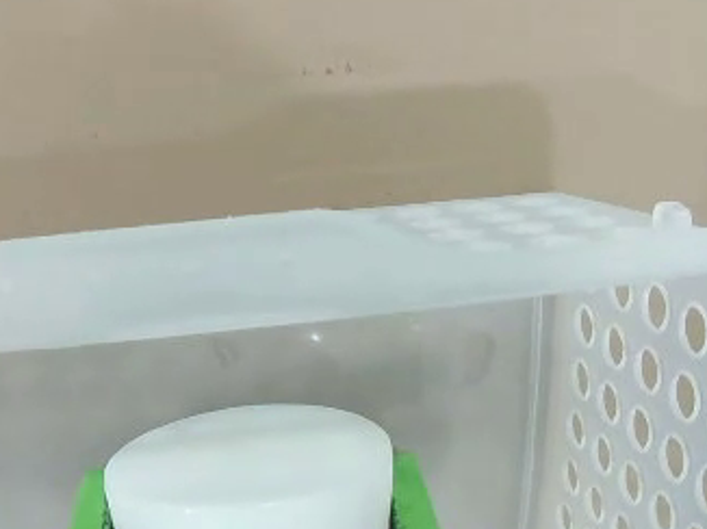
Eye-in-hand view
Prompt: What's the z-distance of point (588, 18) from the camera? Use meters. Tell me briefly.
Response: Roughly 0.153 meters from the viewpoint.

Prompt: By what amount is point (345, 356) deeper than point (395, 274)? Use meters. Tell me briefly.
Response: About 0.084 meters further away.

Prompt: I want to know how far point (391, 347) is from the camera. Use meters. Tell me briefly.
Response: Approximately 0.166 meters.

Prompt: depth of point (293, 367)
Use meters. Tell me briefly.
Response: 0.164 meters or so.

